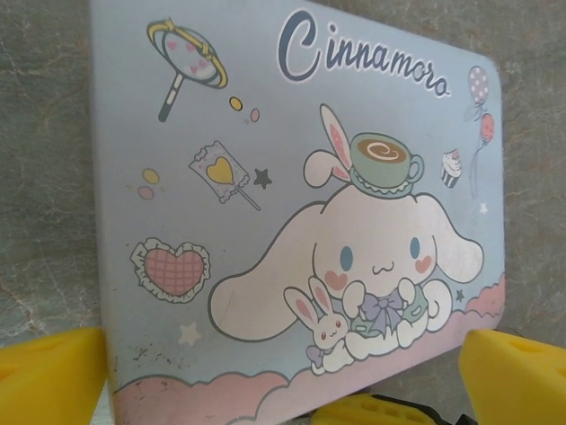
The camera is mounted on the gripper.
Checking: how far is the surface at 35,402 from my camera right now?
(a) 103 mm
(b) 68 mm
(b) 68 mm
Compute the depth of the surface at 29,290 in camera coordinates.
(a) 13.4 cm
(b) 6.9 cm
(a) 13.4 cm
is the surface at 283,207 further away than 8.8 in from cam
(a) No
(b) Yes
(a) No
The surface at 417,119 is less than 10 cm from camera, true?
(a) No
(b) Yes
(a) No
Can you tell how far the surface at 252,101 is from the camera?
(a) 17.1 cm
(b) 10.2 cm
(b) 10.2 cm
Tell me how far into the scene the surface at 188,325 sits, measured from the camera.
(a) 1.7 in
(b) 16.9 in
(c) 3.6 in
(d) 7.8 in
(c) 3.6 in
